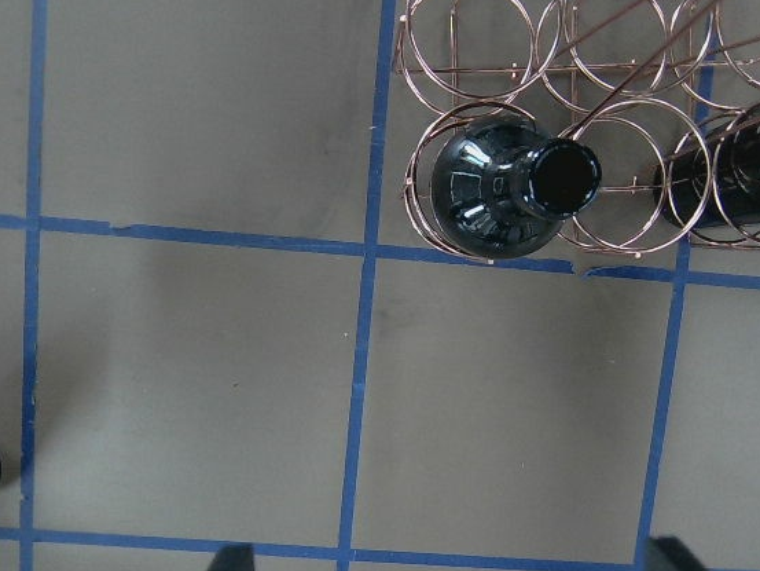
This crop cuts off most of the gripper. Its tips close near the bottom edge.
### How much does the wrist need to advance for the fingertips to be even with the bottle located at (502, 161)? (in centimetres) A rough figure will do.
13 cm.

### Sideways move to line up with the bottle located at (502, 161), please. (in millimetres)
34 mm to the right.

